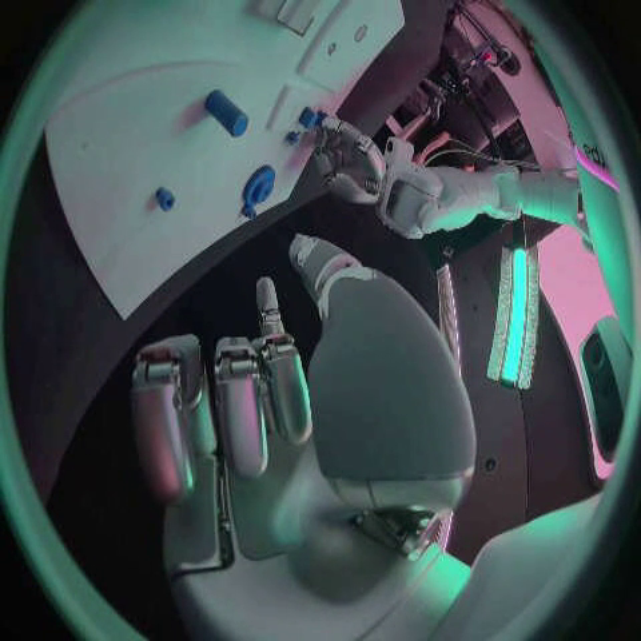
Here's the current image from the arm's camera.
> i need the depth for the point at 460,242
Looking through the camera, the point at 460,242 is about 2016 millimeters away.
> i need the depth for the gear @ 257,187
Looking through the camera, the gear @ 257,187 is about 238 millimeters away.
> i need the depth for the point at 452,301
Looking through the camera, the point at 452,301 is about 1845 millimeters away.
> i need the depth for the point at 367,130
Looking through the camera, the point at 367,130 is about 435 millimeters away.
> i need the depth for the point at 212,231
Looking through the camera, the point at 212,231 is about 240 millimeters away.
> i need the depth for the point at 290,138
Looking through the camera, the point at 290,138 is about 211 millimeters away.
